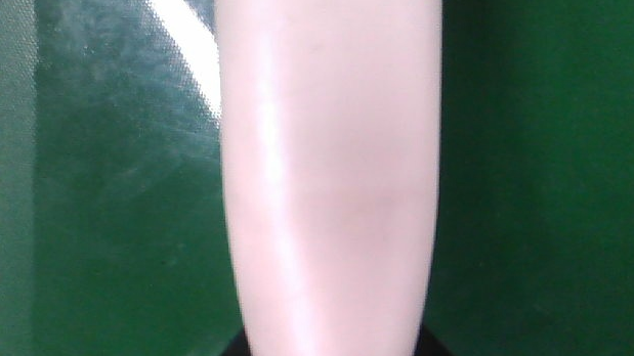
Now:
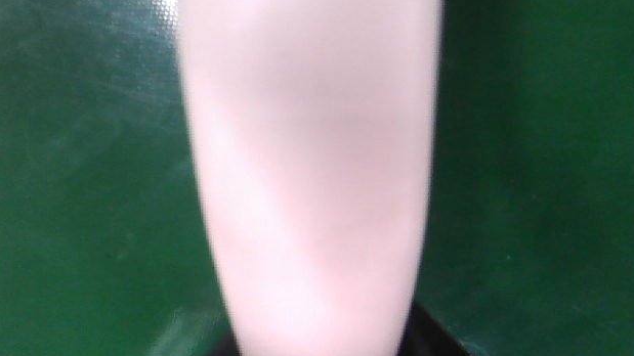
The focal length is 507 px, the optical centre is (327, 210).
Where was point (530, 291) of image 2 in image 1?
[499, 292]
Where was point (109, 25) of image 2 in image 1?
[178, 84]
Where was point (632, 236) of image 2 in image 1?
[577, 247]
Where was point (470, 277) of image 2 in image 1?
[451, 281]
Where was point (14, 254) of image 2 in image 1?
[86, 261]
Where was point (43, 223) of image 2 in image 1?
[112, 236]
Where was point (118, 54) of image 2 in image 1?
[183, 106]
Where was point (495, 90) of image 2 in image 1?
[464, 133]
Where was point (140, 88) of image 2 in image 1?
[198, 130]
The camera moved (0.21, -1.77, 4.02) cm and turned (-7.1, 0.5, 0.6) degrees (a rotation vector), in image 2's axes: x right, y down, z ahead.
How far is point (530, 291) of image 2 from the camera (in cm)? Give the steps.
Same point in image 1: (499, 292)
Lens distortion: small
Corrected for the turn = (499, 292) rotated by (7.1, -0.5, -0.6) degrees = (493, 227)
Parallax in y = 227 - 291 = -64 px
Pixels from centre = 227 - 210 = 17 px
Depth = (focal length * move down - pixels from centre * move ahead) / parallax = (507 * (-1.77) - 17 * 4.02) / (-64) = (-897.39 - 68.34) / (-64) = -965.73 / (-64) = 15.1 cm
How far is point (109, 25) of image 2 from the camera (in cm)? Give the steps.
Same point in image 1: (178, 84)
Lens distortion: small
Corrected for the turn = (178, 84) rotated by (7.1, -0.5, -0.6) degrees = (165, 16)
Parallax in x = 165 - 109 = 56 px
Pixels from centre = 165 - 327 = -162 px
Depth = (focal length * move right - pixels from centre * move ahead) / parallax = (507 * 0.21 - (-162) * 4.02) / 56 = (106.47 - (-651.24)) / 56 = 757.71 / 56 = 13.5 cm
